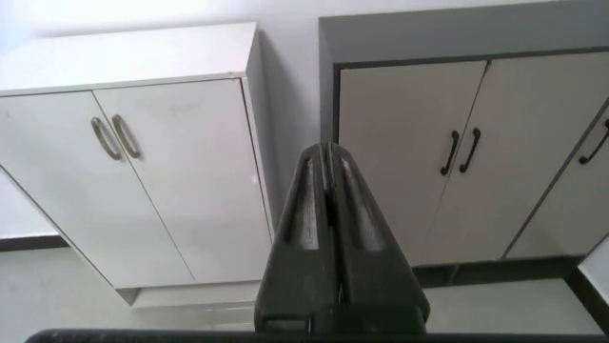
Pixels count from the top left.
| lens-to-point x=220, y=238 distance | 102cm |
| distance camera to point x=377, y=110 | 70cm |
| straight-line distance point x=377, y=110 to point x=566, y=54 | 40cm |
| depth to point x=174, y=100 | 65cm |
| point x=480, y=145 z distance from camera | 82cm |
| point x=266, y=35 distance from lens | 87cm |
| distance from camera to point x=376, y=145 | 78cm |
